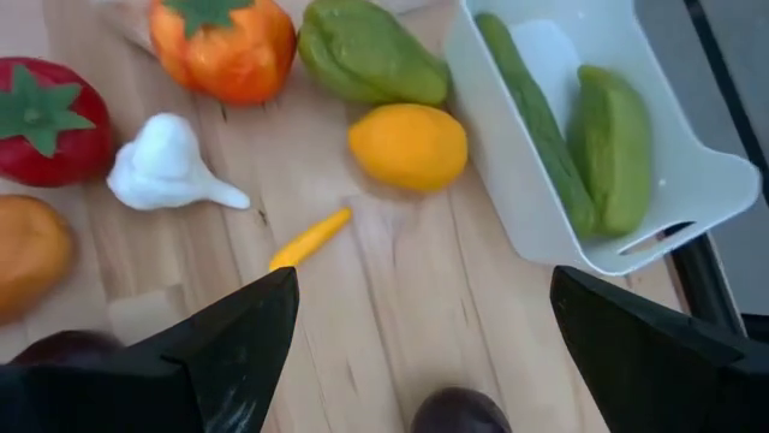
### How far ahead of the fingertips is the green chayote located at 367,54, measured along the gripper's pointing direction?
5.9 in

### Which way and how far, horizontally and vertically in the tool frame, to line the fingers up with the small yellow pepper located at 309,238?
left: 2.5 in and down: 1.8 in

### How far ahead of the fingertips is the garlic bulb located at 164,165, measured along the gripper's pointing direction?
4.3 in

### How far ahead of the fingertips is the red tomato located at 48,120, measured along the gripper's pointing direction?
4.0 in

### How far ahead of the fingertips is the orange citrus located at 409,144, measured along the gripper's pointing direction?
5.6 in

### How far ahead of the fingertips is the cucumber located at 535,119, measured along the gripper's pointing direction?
6.7 in

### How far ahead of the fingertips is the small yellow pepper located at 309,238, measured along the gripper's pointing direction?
5.4 in

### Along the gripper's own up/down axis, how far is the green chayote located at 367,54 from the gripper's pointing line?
up: 2.6 in

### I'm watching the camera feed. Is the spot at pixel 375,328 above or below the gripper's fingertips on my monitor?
below

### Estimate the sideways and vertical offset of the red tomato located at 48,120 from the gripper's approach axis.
left: 7.2 in and up: 1.4 in

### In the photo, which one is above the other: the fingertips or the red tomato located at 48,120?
the red tomato located at 48,120

